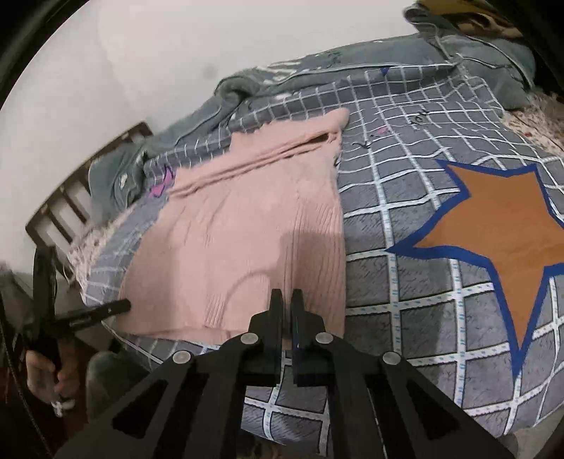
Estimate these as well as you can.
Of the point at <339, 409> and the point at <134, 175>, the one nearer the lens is the point at <339, 409>.
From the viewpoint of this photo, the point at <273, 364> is seventy millimetres away.
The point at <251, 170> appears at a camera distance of three hundred forty-six millimetres.
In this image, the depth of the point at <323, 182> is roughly two hundred seventeen millimetres.
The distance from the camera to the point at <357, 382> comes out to fifty-five millimetres.
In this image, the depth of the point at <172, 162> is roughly six hundred five millimetres.
